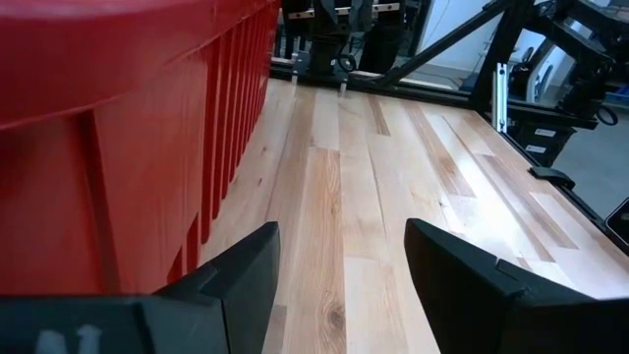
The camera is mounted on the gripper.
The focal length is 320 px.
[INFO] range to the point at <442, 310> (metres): 0.082
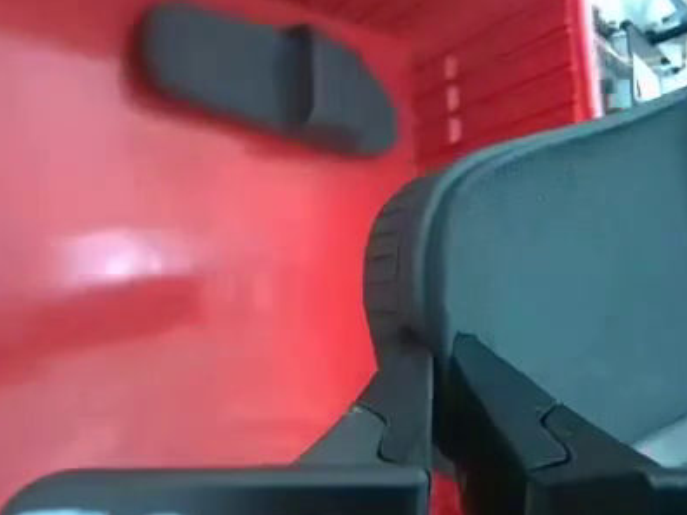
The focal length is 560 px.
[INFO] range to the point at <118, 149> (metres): 0.422
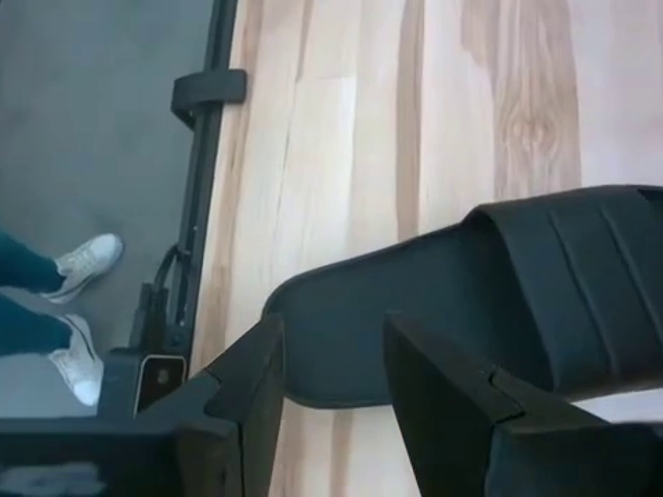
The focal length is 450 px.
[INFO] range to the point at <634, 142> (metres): 0.273
